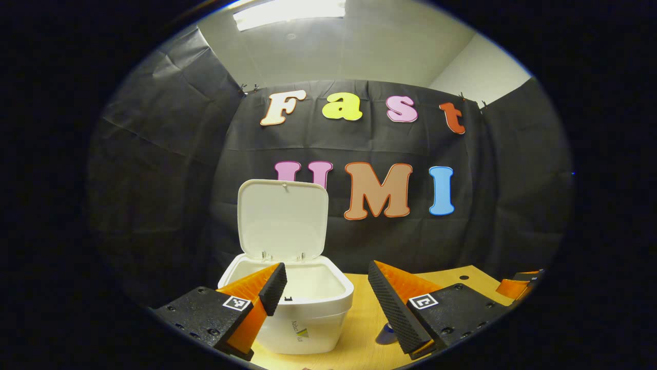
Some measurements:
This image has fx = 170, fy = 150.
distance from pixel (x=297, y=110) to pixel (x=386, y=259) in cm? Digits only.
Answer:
105.1
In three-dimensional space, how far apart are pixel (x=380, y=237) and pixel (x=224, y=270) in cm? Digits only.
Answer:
102.1
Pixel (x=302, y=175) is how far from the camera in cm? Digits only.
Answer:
78.5
